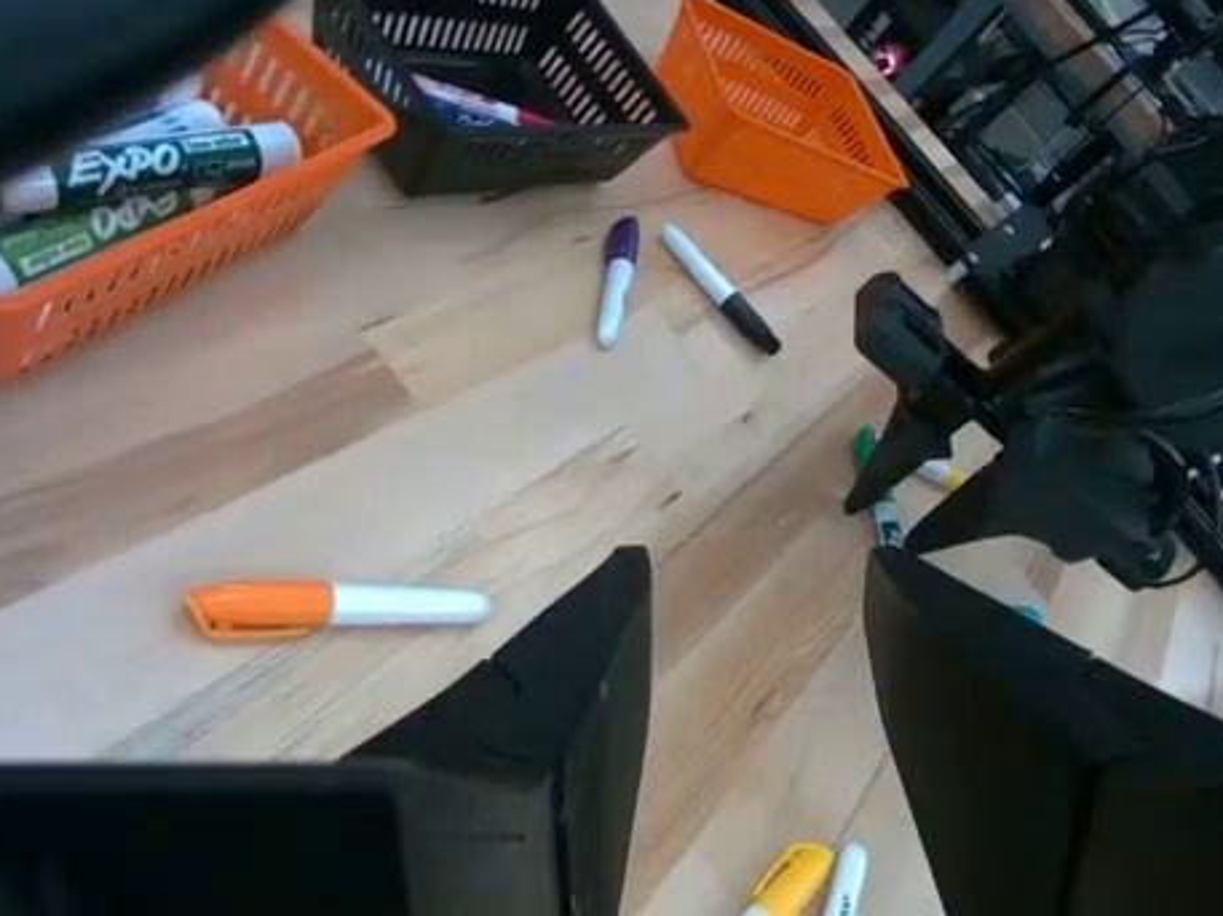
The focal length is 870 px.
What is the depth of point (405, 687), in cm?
26.2
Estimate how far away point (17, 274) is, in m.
0.24
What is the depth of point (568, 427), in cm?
35.7
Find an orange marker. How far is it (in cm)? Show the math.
Position in the image: (239, 609)
Edges: (191, 610), (488, 610)
Span in pixels = 488 − 191 = 297 px
Physical span ≈ 8.6 cm
Distance = focal length × physical span ÷ span in pixels = 870 × 8.6 ÷ 297 = 25.2 cm
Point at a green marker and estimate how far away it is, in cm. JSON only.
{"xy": [881, 510], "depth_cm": 44.7}
